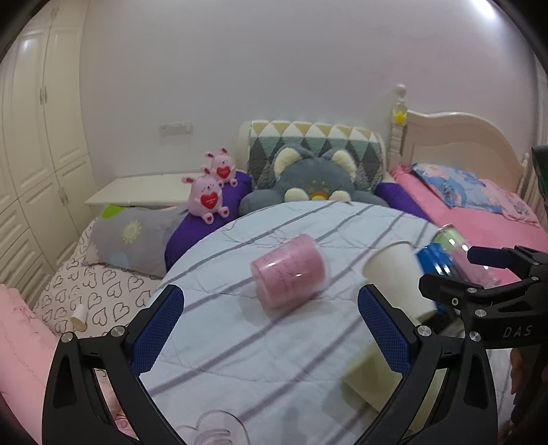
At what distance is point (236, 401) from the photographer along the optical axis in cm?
12.8

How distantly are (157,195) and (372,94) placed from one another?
127.1 centimetres

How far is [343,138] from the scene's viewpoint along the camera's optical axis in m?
0.902

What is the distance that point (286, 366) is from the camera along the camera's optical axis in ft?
0.518

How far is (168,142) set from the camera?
1146 millimetres

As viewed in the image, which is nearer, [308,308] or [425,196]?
[308,308]

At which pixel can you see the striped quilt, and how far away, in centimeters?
(274, 343), 17.8 centimeters

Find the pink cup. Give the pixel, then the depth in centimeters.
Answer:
(288, 272), 19.8 centimeters

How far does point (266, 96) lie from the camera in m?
0.954

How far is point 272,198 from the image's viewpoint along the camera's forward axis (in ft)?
2.653

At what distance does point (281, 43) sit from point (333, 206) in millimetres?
951

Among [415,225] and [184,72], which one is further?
[184,72]

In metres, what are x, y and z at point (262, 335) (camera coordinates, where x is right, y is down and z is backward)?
(-0.007, 0.107, -0.185)

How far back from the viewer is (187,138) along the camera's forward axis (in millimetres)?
1127

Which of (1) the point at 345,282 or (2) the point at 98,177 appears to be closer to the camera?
(1) the point at 345,282

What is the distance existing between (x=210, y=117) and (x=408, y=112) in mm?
1100

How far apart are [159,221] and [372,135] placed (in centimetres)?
109.2

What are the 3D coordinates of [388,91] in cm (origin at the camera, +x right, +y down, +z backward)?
(63.3, -71.3, -82.8)

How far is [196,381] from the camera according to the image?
0.459ft
